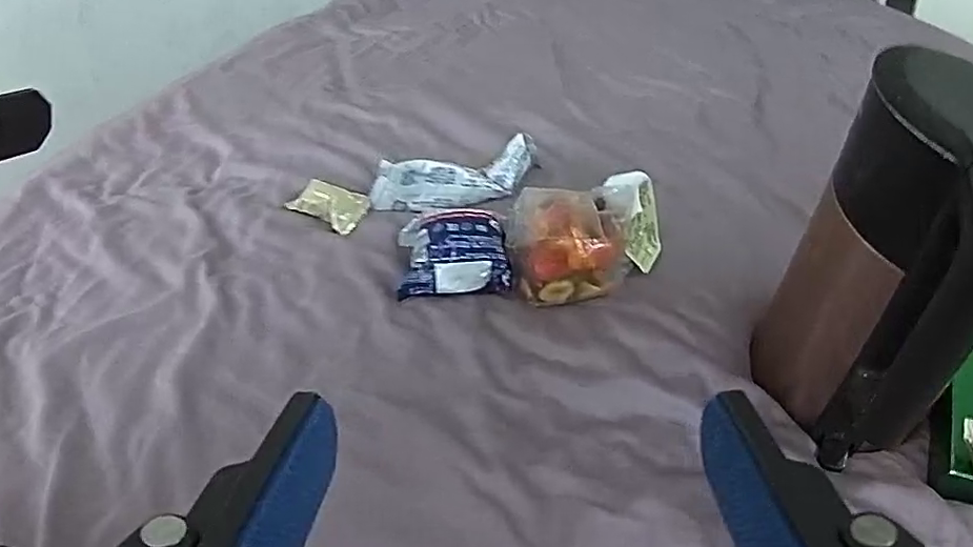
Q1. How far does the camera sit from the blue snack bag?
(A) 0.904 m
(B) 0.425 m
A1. (B) 0.425 m

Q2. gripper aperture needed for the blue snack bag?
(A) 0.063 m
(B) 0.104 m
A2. (A) 0.063 m

